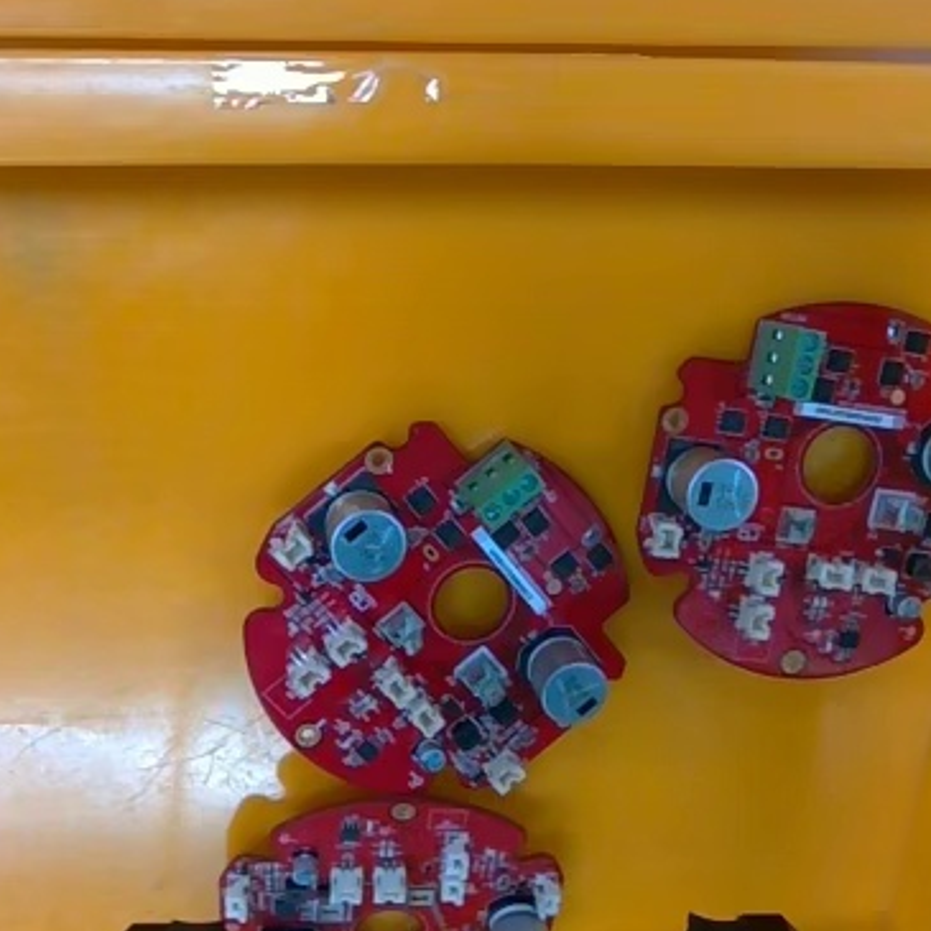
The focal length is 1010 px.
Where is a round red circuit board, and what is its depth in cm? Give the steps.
Pixel: (450, 873)
Endpoints: (223, 901), (559, 901)
Span in the image = 559 - 223 = 336 px
Physical span ≈ 8.9 cm
Distance from the camera = focal length × physical span / span in the image = 1010 × 8.9 / 336 = 26.8 cm
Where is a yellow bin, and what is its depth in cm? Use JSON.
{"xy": [488, 98], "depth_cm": 14.1}
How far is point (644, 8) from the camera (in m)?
0.140
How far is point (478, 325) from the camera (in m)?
0.219
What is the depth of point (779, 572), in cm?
23.1
